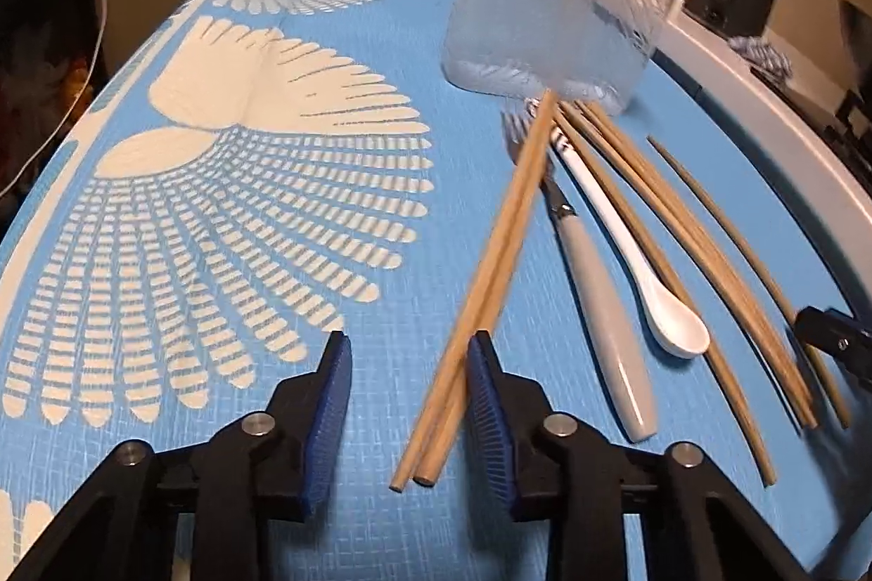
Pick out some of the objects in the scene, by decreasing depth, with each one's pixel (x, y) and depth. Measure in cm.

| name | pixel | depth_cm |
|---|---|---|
| wooden chopstick | [655, 191] | 21.7 |
| white spoon | [679, 330] | 14.2 |
| fork with beige handle | [614, 339] | 13.9 |
| wooden chopstick | [446, 391] | 12.5 |

